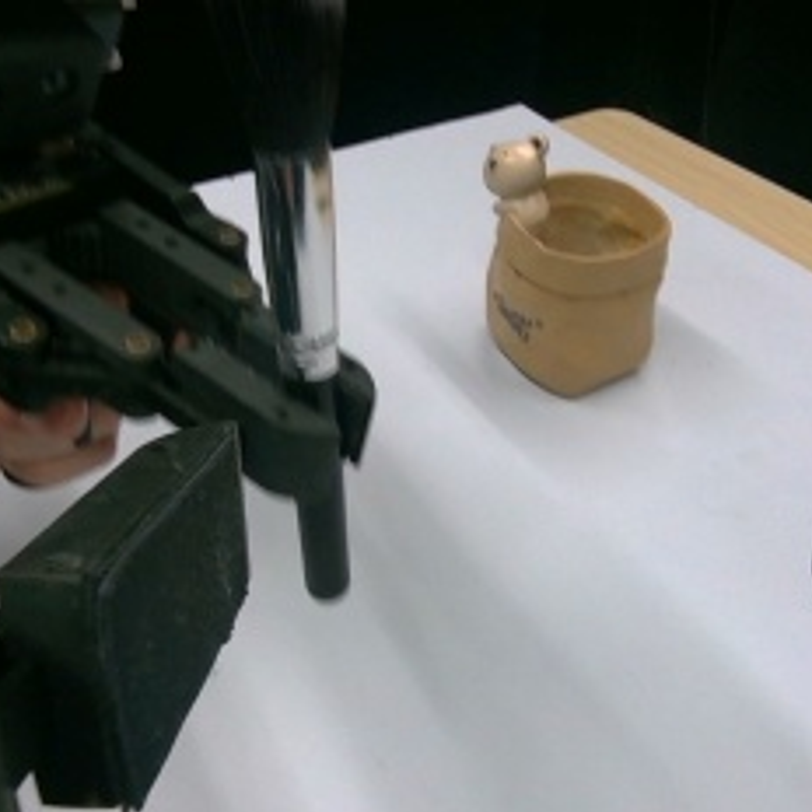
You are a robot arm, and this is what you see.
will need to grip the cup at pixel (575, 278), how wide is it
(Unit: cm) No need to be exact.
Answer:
Close to 8 centimeters.
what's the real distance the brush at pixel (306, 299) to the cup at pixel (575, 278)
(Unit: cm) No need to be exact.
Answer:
The distance is about 18 centimeters.
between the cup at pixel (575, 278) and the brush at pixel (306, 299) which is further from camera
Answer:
Probably the cup.
